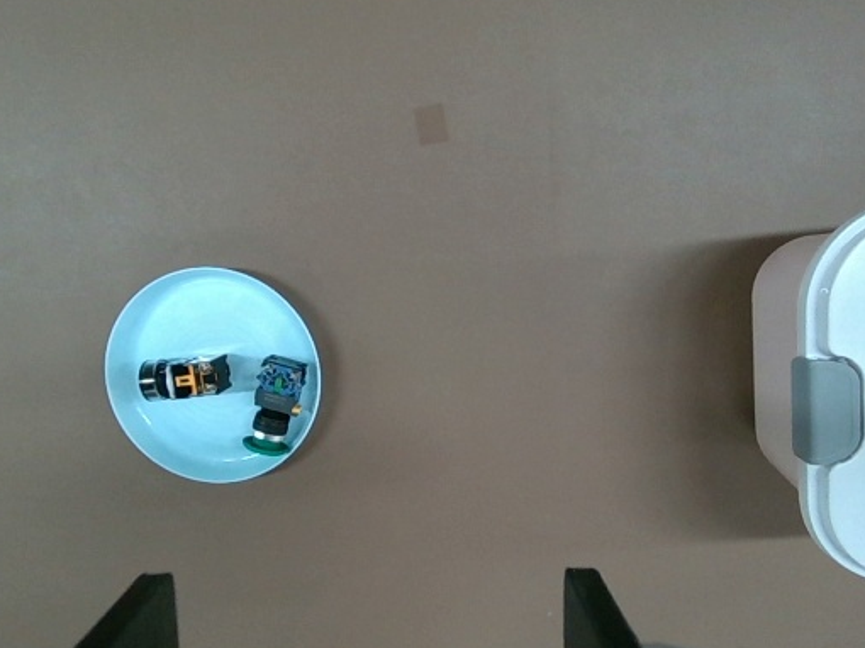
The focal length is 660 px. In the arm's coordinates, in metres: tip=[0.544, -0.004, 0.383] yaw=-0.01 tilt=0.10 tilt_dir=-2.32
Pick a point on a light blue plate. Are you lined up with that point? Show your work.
Light blue plate: at (197, 311)
Going straight down, the gripper lands at: (436, 332)
Error right in the picture ≈ -0.202 m
Error up in the picture ≈ 0.021 m
Picture right, in the arm's axes = (cos(yaw), sin(yaw)) = (cos(-0.01), sin(-0.01)) = (1.000, -0.010)
Picture up, in the arm's axes = (-sin(yaw), cos(yaw)) = (0.010, 1.000)
Move = error right × picture right + error up × picture up = -0.202 × (1.000, -0.010) + 0.021 × (0.010, 1.000) = (-0.202, 0.023) m
Target = tip + move = (0.544, -0.004) + (-0.202, 0.023) = (0.342, 0.019) m
Length of the move = √((-0.202)² + 0.023²) = 0.203 m
Lined up (within 0.02 m)? 0.203 ≥ 0.02, so no
